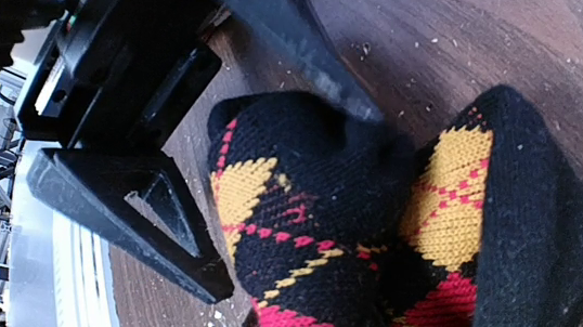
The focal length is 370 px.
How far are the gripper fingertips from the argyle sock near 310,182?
~4.4 cm

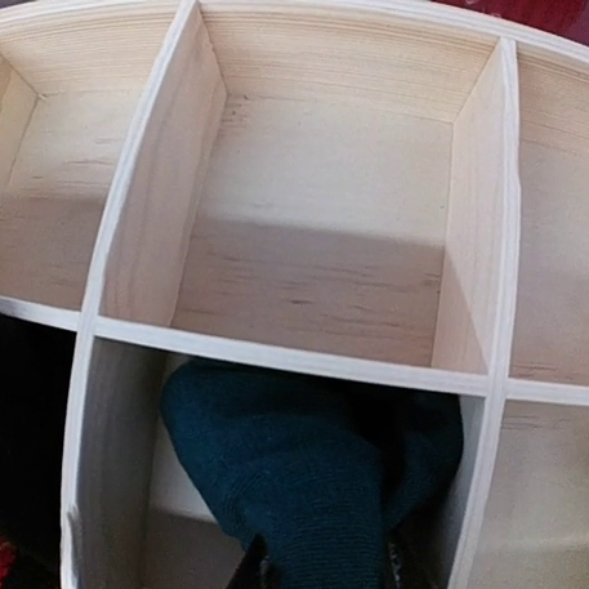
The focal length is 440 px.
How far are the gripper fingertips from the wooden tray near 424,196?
~10.3 cm

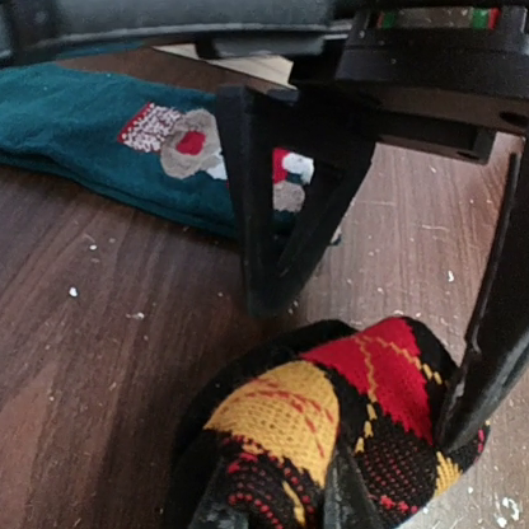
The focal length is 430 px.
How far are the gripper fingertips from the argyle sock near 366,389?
~2.6 cm

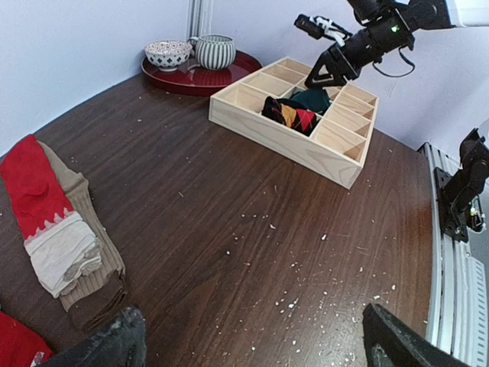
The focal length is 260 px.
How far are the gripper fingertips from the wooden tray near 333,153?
~31.1 cm

